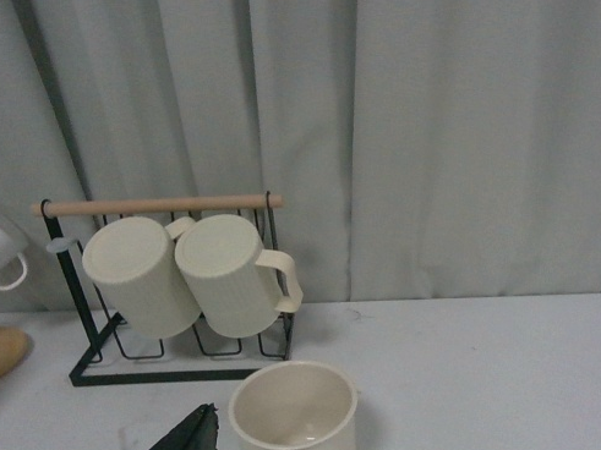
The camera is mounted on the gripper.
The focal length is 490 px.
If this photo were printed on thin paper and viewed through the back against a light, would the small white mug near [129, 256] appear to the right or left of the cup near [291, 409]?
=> Right
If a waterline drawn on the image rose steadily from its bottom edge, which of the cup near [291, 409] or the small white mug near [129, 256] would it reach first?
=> The cup
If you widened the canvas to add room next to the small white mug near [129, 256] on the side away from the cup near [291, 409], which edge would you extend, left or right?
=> Left
